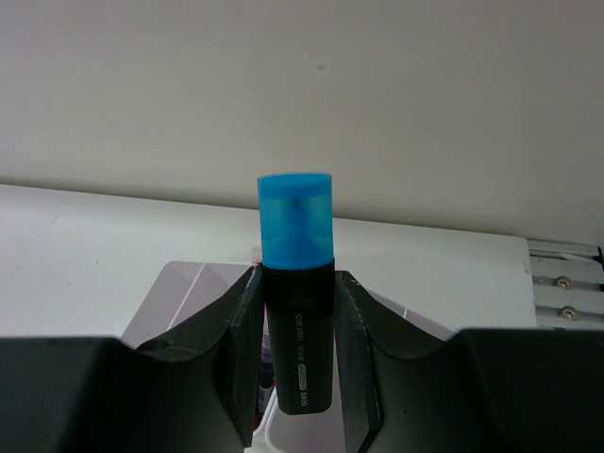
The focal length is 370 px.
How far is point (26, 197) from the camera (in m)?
0.480
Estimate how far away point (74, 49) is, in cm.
28.7
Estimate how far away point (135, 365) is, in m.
0.033
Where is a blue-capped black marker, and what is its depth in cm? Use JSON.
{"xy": [296, 212], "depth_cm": 12.0}
